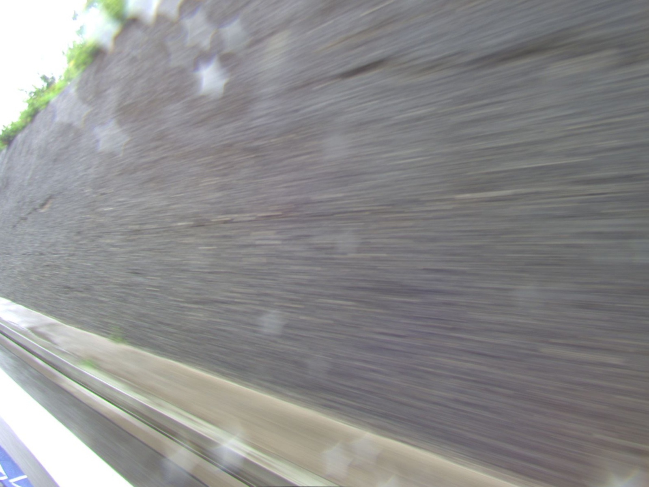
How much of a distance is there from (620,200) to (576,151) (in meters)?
0.38

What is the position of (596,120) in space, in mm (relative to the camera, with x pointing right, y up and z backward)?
(1618, 717, -2499)

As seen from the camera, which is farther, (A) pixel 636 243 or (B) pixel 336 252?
(B) pixel 336 252

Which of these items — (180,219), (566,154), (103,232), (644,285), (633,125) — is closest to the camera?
(644,285)

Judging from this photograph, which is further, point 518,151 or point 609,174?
point 518,151

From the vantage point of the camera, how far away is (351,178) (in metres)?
3.60

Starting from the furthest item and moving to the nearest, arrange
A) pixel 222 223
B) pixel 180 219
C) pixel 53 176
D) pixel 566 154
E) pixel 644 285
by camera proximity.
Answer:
pixel 53 176 > pixel 180 219 > pixel 222 223 > pixel 566 154 > pixel 644 285

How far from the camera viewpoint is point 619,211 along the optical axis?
7.65 feet

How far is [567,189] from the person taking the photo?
2538mm

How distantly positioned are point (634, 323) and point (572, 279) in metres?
0.35

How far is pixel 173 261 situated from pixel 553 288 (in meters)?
4.31

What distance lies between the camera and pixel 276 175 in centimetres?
425

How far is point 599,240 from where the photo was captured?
237 cm

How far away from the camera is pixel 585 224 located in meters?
2.43

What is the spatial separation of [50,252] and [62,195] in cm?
142

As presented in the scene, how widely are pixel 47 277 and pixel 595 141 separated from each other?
9.53m

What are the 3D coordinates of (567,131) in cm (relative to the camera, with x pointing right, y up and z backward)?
(150, 68, -258)

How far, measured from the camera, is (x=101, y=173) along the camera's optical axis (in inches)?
305

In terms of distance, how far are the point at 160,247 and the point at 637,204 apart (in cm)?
516

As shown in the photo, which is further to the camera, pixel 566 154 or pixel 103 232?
pixel 103 232

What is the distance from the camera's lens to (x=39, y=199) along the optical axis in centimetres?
1075

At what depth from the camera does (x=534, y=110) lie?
2.73m

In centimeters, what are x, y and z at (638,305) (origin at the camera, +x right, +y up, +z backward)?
(164, -32, -220)
